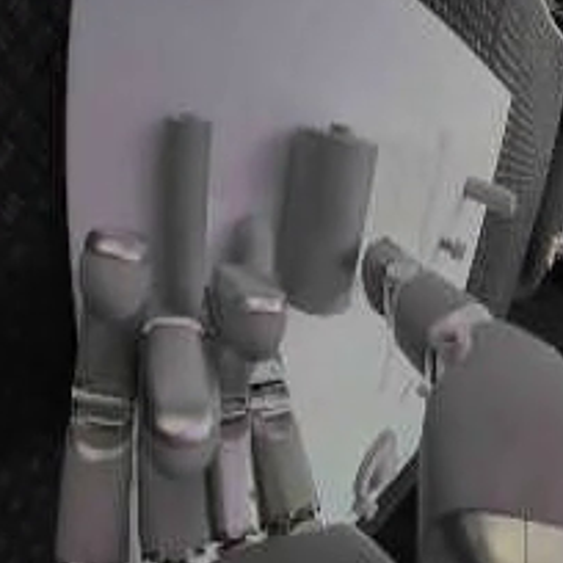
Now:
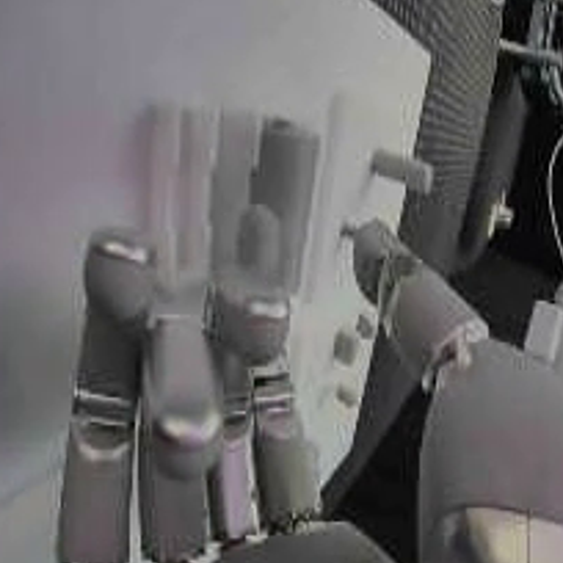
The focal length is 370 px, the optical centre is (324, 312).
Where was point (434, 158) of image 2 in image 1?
[513, 187]
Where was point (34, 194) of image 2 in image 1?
[243, 174]
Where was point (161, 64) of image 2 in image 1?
[331, 92]
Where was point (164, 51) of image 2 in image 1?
[333, 82]
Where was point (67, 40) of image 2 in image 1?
[275, 64]
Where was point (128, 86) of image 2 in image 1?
[310, 106]
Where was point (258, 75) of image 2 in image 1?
[389, 107]
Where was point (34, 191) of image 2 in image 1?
[243, 172]
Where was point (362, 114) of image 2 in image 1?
[456, 144]
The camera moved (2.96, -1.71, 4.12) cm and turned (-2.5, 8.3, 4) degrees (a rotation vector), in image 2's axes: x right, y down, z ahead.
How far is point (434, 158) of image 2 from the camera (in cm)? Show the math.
Same point in image 1: (513, 187)
Lens distortion: too large to triangulate
Depth ≈ 40.6 cm
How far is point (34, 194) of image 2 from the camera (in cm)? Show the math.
Same point in image 1: (243, 174)
Lens distortion: too large to triangulate
Depth ≈ 8.3 cm
